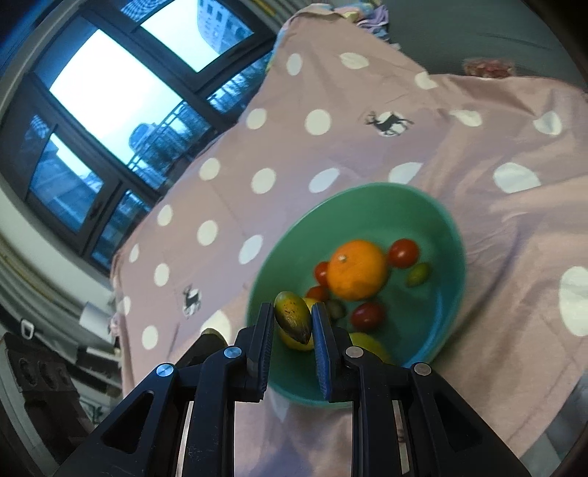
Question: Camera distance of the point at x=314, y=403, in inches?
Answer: about 4.7 inches

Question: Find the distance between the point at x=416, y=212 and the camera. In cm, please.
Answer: about 17.9 centimeters

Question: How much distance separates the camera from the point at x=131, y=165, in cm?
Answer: about 99.5 centimeters

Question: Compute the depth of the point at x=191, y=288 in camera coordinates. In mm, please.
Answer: about 514 millimeters

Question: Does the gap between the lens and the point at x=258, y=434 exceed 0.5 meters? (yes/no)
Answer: no

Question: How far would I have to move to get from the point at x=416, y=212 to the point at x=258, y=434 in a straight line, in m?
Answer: about 0.289 meters

